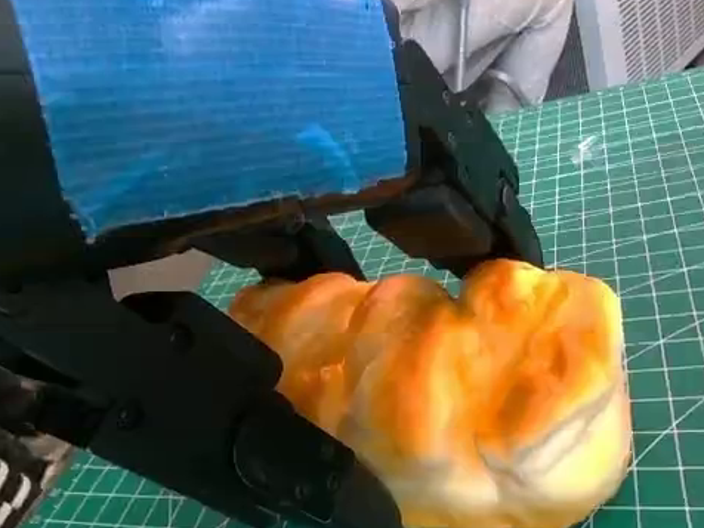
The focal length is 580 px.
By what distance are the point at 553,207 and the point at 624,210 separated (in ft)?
0.088

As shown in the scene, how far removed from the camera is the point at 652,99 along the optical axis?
0.256 metres

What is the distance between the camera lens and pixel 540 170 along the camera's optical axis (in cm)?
24.4

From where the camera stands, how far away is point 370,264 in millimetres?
238

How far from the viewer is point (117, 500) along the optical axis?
0.181m

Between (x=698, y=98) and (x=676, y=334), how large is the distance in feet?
0.477

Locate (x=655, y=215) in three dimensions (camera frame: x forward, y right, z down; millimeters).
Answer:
(191, 104, -17)

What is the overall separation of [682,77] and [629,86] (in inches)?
0.93

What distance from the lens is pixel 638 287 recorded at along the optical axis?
0.548 ft

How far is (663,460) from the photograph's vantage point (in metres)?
0.122

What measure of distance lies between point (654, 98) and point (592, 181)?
0.231ft

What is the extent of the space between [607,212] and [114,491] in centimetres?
19.0

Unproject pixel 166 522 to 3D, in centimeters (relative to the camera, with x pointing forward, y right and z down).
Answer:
(16.6, -5.3, 7.4)

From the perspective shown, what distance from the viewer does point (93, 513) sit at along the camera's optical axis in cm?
18.1

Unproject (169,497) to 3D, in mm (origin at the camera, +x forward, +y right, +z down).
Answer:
(173, -54, 69)

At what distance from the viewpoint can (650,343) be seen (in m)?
0.149

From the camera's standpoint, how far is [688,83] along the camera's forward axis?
256mm
